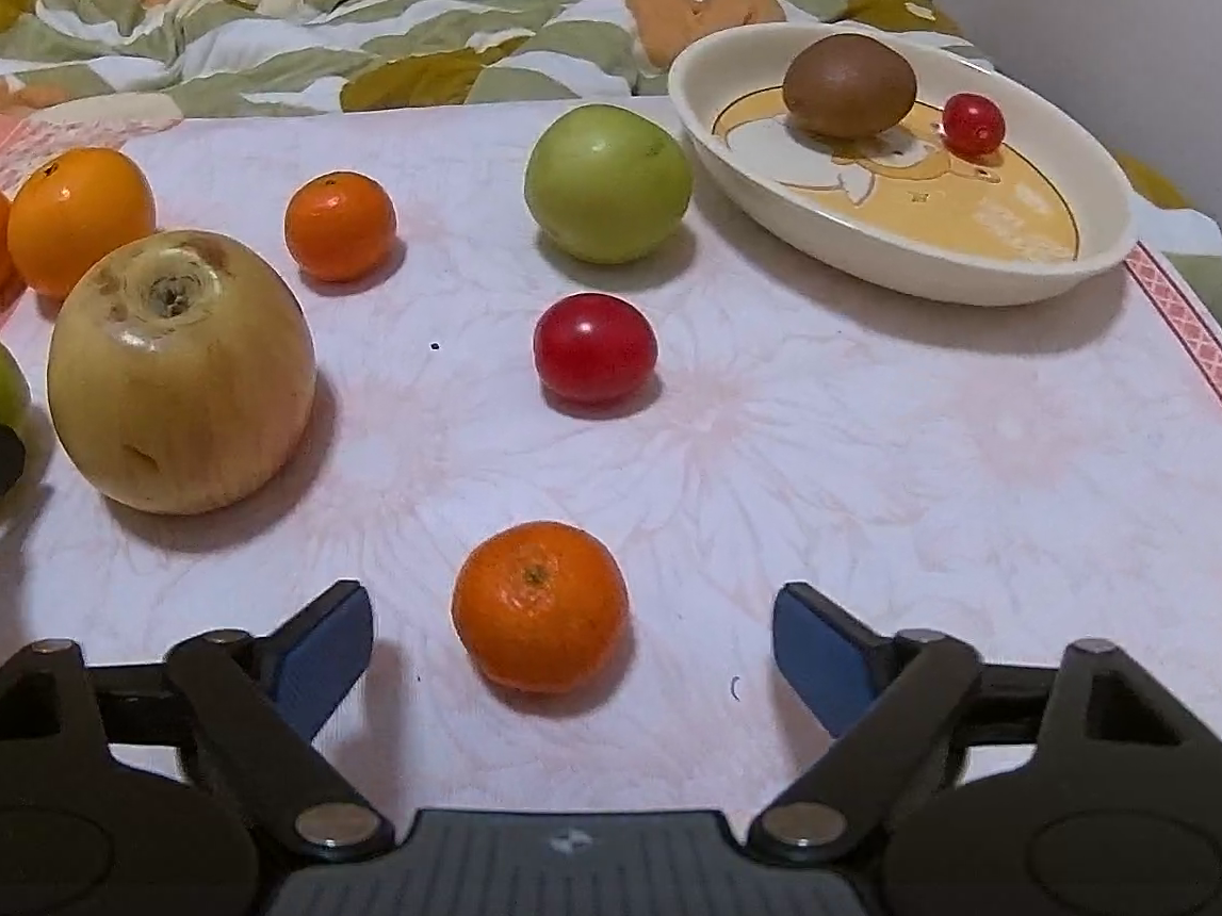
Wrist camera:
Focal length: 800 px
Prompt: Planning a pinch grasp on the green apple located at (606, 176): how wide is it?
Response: 5.1 centimetres

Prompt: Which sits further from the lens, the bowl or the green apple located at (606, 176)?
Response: the bowl

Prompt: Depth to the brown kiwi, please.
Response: 29.8 centimetres

